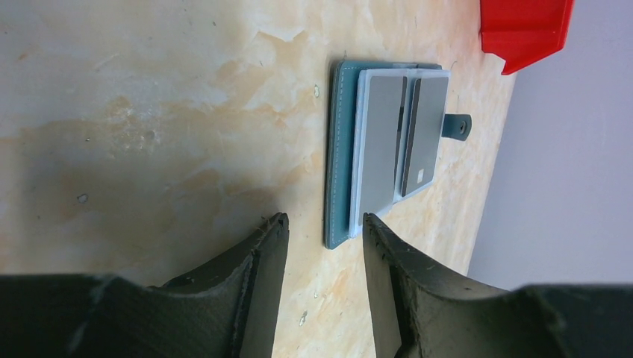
Question: depth check: the spot at (68, 81) beyond the spot at (478, 23)?
Answer: no

Question: How long would a straight line from the spot at (478, 23) to the spot at (68, 81) be? Measure in mm. Number only.
Answer: 376

Question: When you look at this photo, can you tell me which of the two, the spot at (478, 239) or the spot at (90, 303), is positioned farther away from the camera that took it?
Answer: spot at (478, 239)

Question: Could you estimate how far the spot at (399, 258) is from the camera? Measure in mm. Number only.
Answer: 91

